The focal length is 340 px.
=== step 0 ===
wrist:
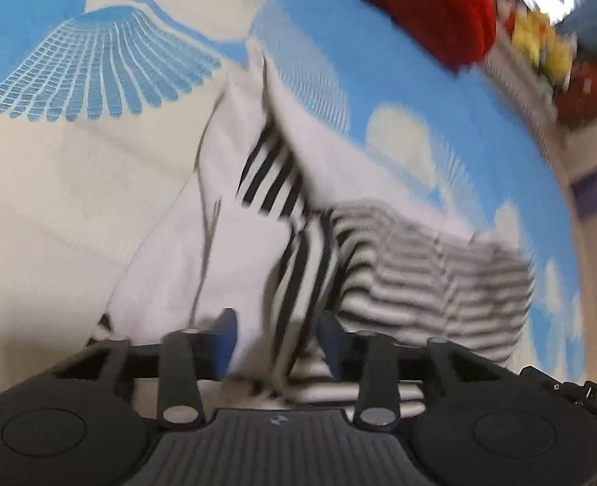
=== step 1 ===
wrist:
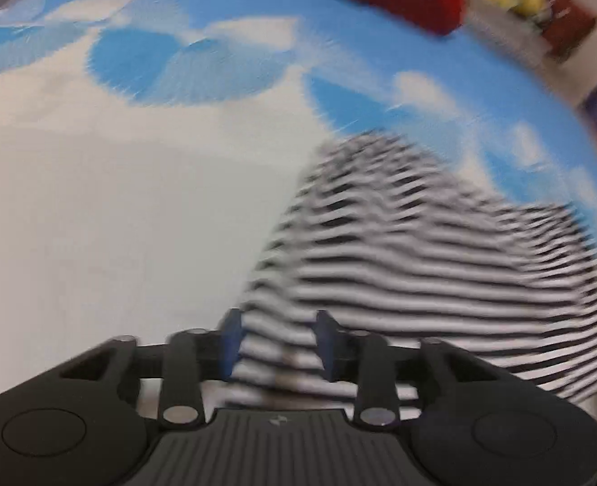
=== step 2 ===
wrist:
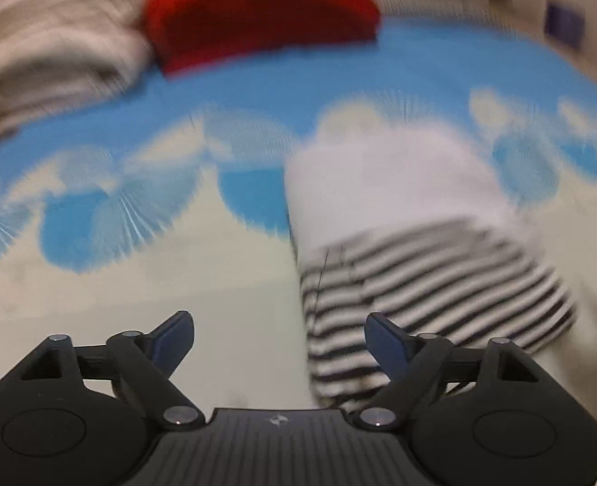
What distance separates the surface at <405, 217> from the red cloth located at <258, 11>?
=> 63.9 centimeters
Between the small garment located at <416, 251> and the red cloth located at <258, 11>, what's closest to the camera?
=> the small garment
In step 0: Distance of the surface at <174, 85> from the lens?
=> 23.3 centimeters
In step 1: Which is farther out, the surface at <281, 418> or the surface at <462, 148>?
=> the surface at <462, 148>
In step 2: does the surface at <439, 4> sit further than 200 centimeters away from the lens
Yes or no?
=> no
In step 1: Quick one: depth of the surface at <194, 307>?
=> 23.4 centimeters
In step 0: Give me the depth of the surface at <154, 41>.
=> 23.1 centimeters
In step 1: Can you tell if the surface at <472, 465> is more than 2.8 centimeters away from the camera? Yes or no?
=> yes
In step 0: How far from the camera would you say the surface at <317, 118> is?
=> 31.7 centimeters
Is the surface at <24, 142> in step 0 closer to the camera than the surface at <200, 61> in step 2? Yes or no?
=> yes
